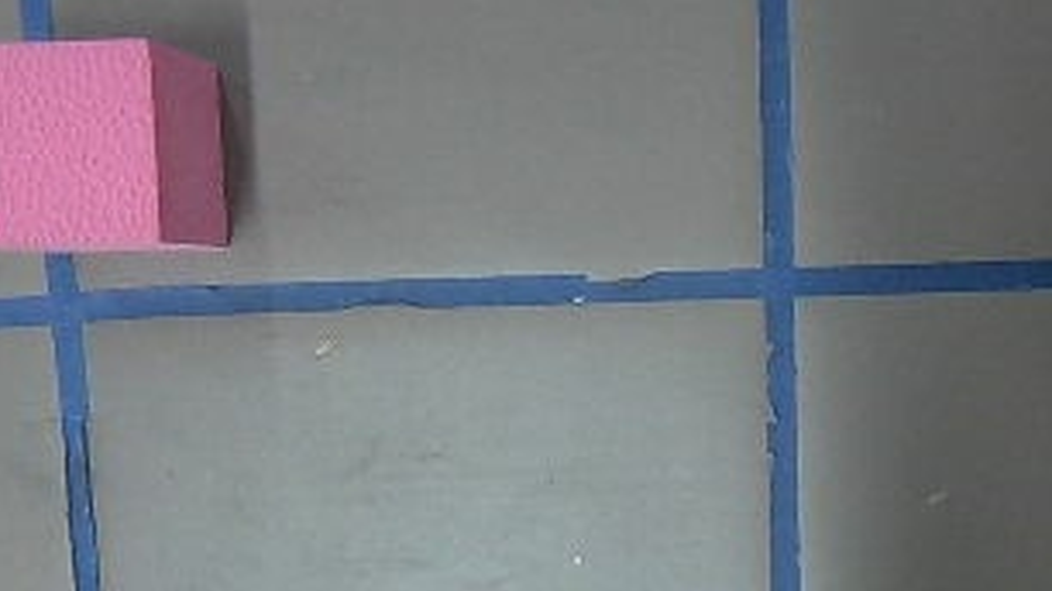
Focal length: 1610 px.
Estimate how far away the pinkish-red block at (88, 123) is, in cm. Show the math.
Real size ≈ 5.9 cm
Opposite edges: (86, 44), (92, 250)
Apparent size = √((92 − 86)² + (250 − 44)²) = 206 px
Distance from the camera = focal length × real size / apparent size = 1610 × 5.9 / 206 = 46.1 cm
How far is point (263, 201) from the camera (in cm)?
53.0
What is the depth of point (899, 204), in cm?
52.6
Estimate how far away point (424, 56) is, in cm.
52.2
